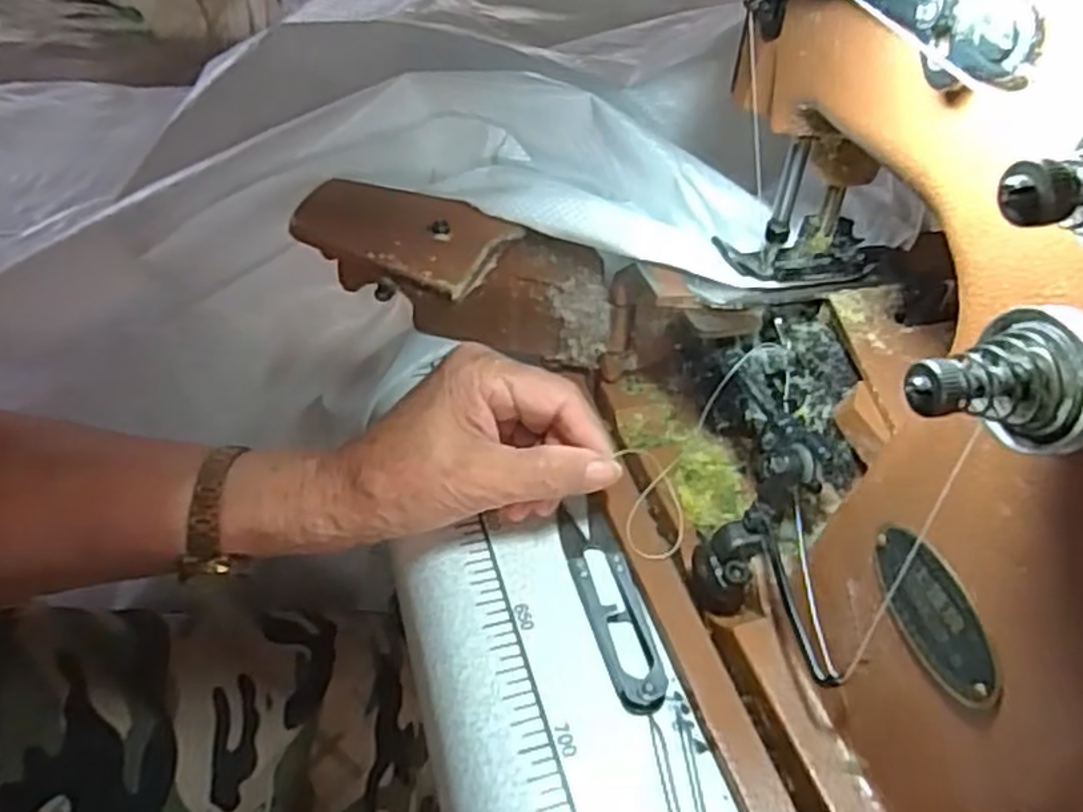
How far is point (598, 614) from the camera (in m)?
0.337
